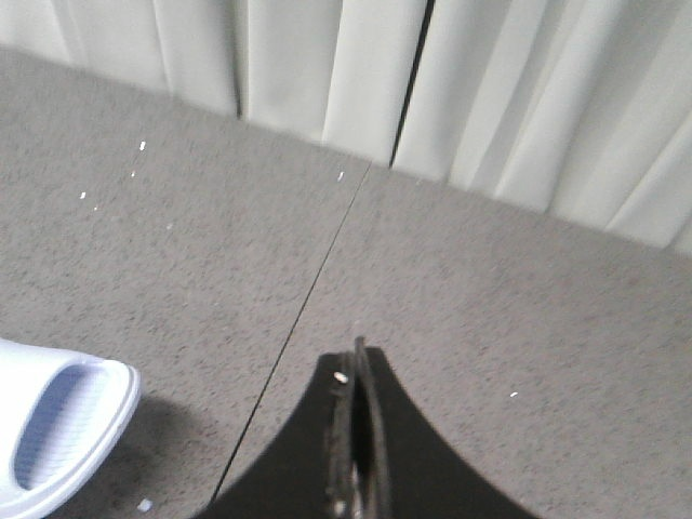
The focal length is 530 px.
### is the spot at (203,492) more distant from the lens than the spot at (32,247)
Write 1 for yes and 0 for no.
0

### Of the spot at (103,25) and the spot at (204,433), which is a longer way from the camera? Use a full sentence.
Of the spot at (103,25) and the spot at (204,433), the more remote from the camera is the spot at (103,25).

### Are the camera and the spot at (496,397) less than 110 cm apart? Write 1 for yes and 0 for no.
1

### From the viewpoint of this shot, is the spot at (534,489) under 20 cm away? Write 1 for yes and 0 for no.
0

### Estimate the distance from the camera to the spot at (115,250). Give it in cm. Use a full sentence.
The spot at (115,250) lies at roughly 49.9 cm from the camera.

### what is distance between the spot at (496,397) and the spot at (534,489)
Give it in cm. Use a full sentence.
The real-world distance between the spot at (496,397) and the spot at (534,489) is approximately 7.4 cm.

